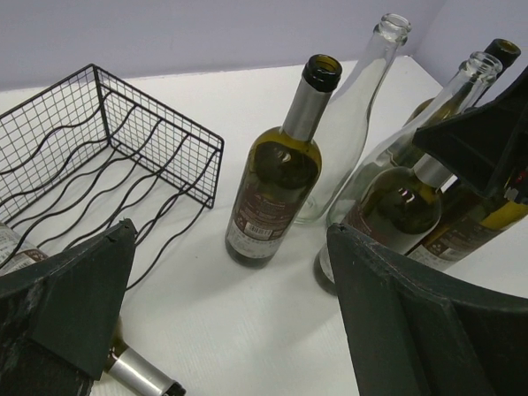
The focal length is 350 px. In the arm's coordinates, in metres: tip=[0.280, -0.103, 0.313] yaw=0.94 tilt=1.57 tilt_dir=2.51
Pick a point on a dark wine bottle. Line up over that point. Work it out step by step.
Dark wine bottle: pixel (399, 209)
Going straight down, the gripper lands at: (188, 377)
Error right in the picture ≈ 0.173 m
Error up in the picture ≈ 0.109 m
Picture right, in the arm's axes = (cos(yaw), sin(yaw)) = (cos(0.94), sin(0.94)) = (0.590, 0.808)
Picture up, in the arm's axes = (-sin(yaw), cos(yaw)) = (-0.808, 0.590)
Move = error right × picture right + error up × picture up = 0.173 × (0.590, 0.808) + 0.109 × (-0.808, 0.590) = (0.014, 0.204) m
Goal = tip + move = (0.280, -0.103) + (0.014, 0.204) = (0.294, 0.101) m
Distance to move = √(0.014² + 0.204²) = 0.204 m
Already lined up (within 0.02 m)? 0.204 ≥ 0.02, so no
